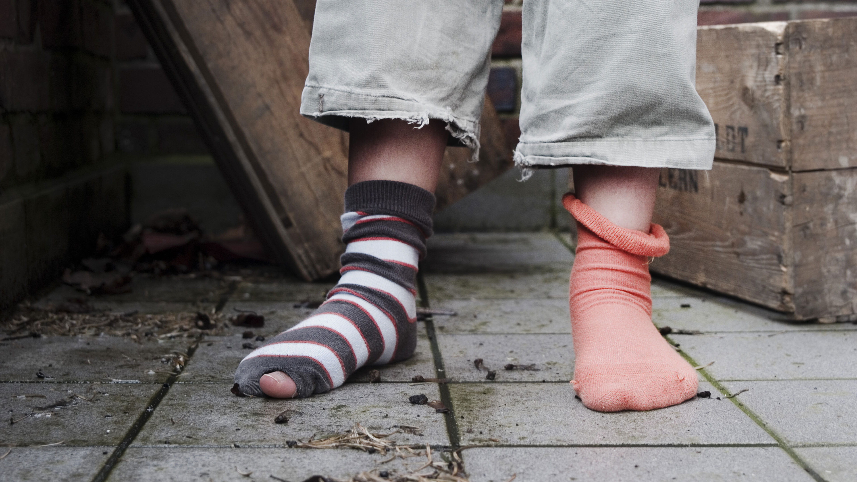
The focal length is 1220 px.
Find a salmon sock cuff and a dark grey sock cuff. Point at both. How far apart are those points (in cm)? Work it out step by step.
Salmon sock cuff: pixel (617, 232), depth ~ 98.9 cm
Dark grey sock cuff: pixel (392, 202), depth ~ 104.2 cm
Gap across the image ~ 18.5 cm
Depth gap = 104.2 - 98.9 = 5.3 cm
Total distance = sqrt(gap across the image**2 + depth gap**2) = sqrt(18.5**2 + 5.3**2) = 19.2 cm
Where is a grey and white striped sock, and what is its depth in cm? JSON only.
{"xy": [356, 296], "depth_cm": 105.3}
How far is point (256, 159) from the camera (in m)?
1.372
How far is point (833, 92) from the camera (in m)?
1.227
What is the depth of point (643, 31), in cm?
94.0
